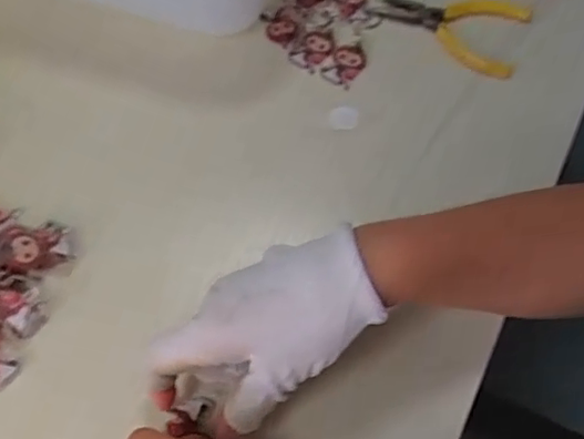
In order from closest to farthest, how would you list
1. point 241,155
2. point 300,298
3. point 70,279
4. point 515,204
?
point 300,298
point 515,204
point 70,279
point 241,155

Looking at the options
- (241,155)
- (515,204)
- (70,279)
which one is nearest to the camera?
(515,204)

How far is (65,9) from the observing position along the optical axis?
0.500 meters

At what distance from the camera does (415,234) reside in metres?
0.355

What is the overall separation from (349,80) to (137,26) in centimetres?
16.1

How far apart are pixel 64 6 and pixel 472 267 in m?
0.347

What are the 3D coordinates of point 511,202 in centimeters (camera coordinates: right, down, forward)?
(12.6, -1.0, 39.3)

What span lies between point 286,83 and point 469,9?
6.52 inches

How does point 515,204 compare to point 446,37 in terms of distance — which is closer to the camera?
point 515,204

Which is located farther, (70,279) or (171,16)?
(171,16)

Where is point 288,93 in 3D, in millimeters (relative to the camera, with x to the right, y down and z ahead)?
(-2, -92, 504)

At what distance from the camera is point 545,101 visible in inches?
20.59

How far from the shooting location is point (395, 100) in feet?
1.657

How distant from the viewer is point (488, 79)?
51.7 centimetres

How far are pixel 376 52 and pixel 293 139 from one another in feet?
0.347

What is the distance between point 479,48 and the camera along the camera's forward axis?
53.5 cm

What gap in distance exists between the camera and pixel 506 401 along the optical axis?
581 mm

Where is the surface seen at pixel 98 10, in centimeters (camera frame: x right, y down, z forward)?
(-14.1, -15.1, 50.0)

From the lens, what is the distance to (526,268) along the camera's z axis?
1.210ft

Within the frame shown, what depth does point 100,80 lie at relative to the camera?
0.545m

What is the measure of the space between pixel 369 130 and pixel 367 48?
7.3 cm

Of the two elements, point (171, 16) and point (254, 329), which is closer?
point (254, 329)

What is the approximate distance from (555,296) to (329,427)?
14.6 cm
